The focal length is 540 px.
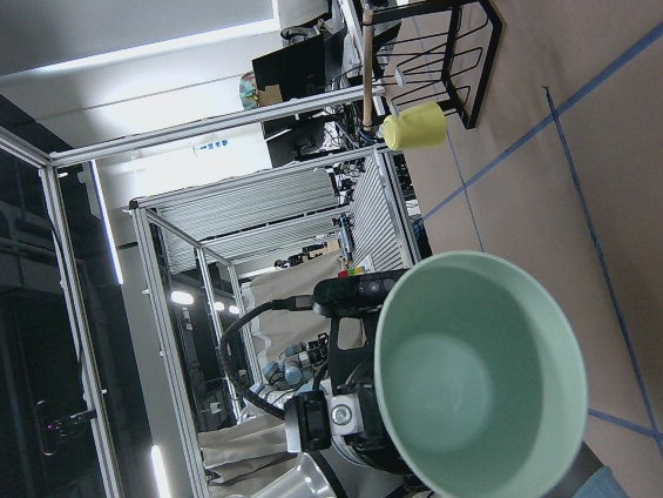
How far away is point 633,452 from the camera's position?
0.681 meters

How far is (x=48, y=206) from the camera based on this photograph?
4.864ft

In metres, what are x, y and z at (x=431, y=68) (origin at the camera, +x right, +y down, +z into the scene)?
(0.195, -0.353, 1.048)

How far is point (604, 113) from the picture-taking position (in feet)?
1.827

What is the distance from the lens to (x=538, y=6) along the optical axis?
62.8cm

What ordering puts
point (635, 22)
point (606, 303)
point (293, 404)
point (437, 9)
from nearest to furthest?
point (293, 404) → point (635, 22) → point (606, 303) → point (437, 9)

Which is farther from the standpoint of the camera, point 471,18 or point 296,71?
point 296,71

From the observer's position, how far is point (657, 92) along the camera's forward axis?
0.474 m

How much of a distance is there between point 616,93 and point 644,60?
0.176 feet

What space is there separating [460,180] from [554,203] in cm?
36.0

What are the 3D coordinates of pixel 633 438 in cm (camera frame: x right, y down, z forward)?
(37.7, 23.7, 67.1)

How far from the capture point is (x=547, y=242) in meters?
0.765

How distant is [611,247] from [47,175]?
141.2 centimetres

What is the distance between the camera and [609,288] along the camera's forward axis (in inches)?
25.13

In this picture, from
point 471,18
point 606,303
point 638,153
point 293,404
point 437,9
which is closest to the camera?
point 293,404

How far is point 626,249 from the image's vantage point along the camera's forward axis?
0.586m

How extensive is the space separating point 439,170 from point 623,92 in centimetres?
66.5

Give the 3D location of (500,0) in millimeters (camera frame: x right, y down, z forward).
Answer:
(227, -334, 714)

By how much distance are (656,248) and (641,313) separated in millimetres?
90

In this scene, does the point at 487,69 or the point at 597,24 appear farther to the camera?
the point at 487,69

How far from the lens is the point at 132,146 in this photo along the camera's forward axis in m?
1.518

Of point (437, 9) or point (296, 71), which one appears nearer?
point (437, 9)

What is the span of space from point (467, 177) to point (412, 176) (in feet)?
1.377
